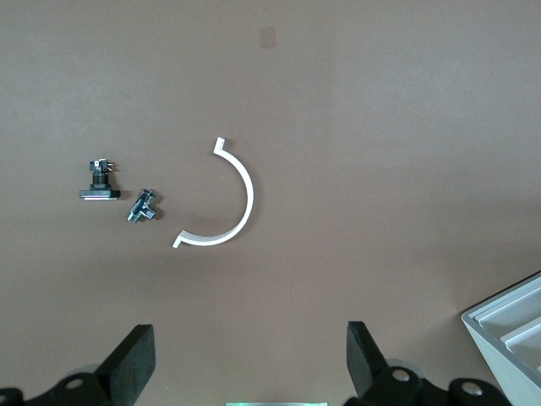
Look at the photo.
(1) Need to know the nearer one: the spot at column 82, row 391 or the spot at column 123, row 259.
Solution: The spot at column 82, row 391.
(2) Please compute the straight-line distance between the spot at column 75, row 127 and the spot at column 289, row 139.
Solution: Roughly 34.3 centimetres.
(3) is the spot at column 289, row 139 nearer to camera compared to the spot at column 122, row 367
Write 1 for yes and 0 for no.
Solution: 0
(4) From this vantage point, how far off is the spot at column 108, row 378?
Solution: Roughly 11.3 centimetres.
(5) So how far away from us is the spot at column 75, row 127 in this picture?
Solution: Roughly 52.0 centimetres.
(6) What's the camera depth reading for the spot at column 226, row 266?
Solution: Roughly 56.3 centimetres.
